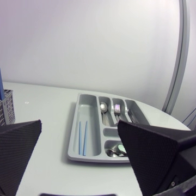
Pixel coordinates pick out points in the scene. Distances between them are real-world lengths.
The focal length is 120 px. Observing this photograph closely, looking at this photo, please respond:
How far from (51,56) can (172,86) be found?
2.480ft

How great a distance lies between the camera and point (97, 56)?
0.738m

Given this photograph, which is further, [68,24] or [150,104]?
[150,104]

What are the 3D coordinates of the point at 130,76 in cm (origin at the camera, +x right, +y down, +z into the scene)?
(22.7, -14.7, 81.7)

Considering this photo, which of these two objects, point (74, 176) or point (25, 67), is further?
point (25, 67)

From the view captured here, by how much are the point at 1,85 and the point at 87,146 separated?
11.71 inches

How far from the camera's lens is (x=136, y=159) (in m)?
0.076

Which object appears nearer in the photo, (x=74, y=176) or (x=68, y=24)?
(x=74, y=176)

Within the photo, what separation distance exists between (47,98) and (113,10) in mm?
659

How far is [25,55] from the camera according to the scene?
2.192ft

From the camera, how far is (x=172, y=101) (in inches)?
25.16

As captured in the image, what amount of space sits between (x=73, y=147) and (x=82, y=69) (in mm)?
562

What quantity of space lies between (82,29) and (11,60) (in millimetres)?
523

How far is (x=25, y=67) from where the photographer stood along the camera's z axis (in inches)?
27.49

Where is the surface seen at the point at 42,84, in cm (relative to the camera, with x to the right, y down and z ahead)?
(-36.5, -9.1, 76.0)

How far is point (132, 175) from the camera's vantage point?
0.267 meters

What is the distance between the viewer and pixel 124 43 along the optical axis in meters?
0.725

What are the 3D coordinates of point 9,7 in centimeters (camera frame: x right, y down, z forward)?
(-57.9, -61.4, 50.2)

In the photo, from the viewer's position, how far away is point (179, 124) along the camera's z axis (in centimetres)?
55.3

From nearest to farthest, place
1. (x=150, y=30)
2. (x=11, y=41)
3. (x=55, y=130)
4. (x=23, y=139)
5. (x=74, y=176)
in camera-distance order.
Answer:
(x=23, y=139), (x=74, y=176), (x=55, y=130), (x=11, y=41), (x=150, y=30)

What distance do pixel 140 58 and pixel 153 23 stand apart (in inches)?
11.20

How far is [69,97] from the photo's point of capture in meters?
0.654

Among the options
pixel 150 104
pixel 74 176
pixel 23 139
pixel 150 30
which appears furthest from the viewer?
pixel 150 104
